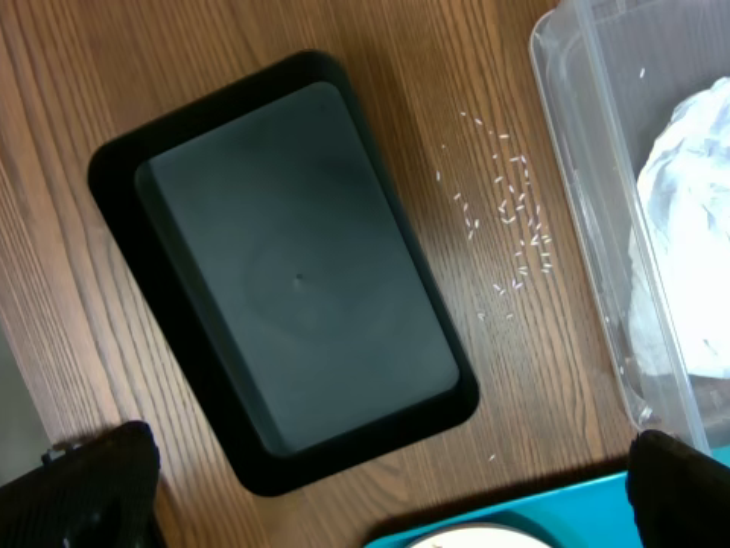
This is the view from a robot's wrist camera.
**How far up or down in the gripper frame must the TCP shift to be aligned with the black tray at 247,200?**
Move 1.5 inches down.

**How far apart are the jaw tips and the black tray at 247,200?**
It measures 12.0 inches.

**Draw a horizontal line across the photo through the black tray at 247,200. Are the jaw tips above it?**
No.

